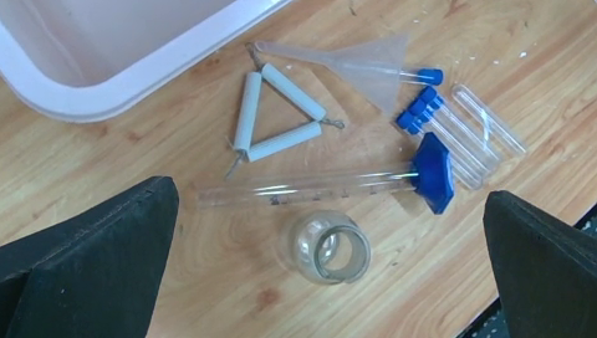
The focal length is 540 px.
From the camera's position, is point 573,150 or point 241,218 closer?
point 241,218

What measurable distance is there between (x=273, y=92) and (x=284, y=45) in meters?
0.04

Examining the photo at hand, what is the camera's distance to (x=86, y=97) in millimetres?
217

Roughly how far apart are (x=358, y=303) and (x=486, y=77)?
0.20 m

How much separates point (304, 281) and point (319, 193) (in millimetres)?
63

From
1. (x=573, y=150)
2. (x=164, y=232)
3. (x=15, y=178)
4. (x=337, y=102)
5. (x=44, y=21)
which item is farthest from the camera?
(x=573, y=150)

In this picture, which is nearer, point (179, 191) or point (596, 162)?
point (179, 191)

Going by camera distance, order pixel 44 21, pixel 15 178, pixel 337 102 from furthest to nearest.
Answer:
pixel 337 102 → pixel 15 178 → pixel 44 21

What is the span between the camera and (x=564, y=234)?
0.10 metres

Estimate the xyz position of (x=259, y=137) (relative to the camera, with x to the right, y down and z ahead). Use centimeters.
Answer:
(-2.7, -2.3, 37.7)

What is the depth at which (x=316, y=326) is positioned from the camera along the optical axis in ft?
1.26

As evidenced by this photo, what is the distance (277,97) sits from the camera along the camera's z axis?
0.38m

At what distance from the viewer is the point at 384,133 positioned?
0.40 meters

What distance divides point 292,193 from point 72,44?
0.17 meters

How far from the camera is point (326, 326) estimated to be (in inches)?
15.23

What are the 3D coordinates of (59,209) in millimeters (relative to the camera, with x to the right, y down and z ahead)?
(-152, 25, 352)

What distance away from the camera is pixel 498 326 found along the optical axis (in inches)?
16.30

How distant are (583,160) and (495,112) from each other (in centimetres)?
9.1

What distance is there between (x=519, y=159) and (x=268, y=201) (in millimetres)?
204

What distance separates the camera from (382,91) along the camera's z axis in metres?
0.38

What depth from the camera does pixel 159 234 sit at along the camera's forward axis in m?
0.14

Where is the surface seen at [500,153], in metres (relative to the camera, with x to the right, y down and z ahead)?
(0.160, -0.012, 0.416)

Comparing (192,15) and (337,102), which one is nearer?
(192,15)
